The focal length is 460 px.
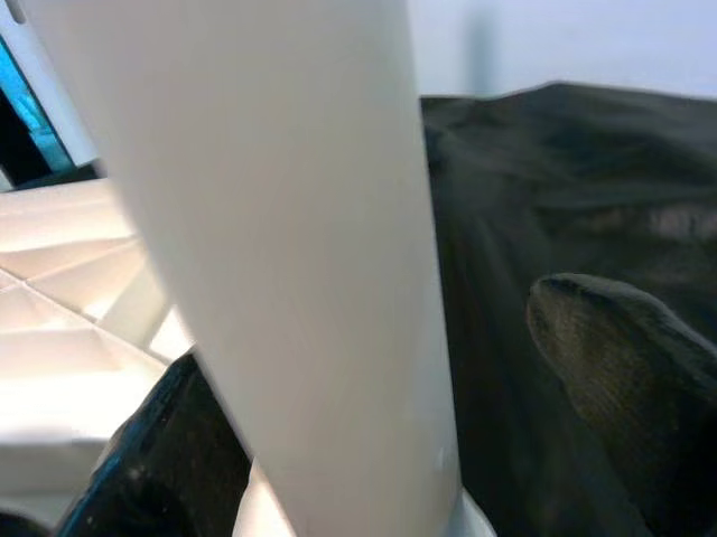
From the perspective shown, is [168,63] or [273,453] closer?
[168,63]

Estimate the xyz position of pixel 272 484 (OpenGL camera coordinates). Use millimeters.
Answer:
(-12, -31, -63)

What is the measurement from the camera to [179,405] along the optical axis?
0.221 feet

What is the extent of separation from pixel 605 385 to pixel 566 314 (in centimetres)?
1.5

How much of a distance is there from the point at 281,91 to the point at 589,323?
67 mm

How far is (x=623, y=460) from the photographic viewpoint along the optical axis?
0.238ft

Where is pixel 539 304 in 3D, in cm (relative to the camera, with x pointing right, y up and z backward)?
(3.8, -0.9, -9.6)

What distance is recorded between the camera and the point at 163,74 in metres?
0.039

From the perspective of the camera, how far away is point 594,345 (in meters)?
0.079

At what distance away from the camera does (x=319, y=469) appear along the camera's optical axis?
0.217 ft

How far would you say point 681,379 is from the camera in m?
0.063

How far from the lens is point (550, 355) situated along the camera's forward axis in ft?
0.303

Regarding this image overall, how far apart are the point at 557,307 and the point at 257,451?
2.49 inches

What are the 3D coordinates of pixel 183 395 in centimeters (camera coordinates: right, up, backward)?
(-2.7, -2.0, -6.9)

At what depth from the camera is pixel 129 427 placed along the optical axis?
0.065m

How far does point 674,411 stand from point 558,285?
3.2cm

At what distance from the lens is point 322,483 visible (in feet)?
0.225
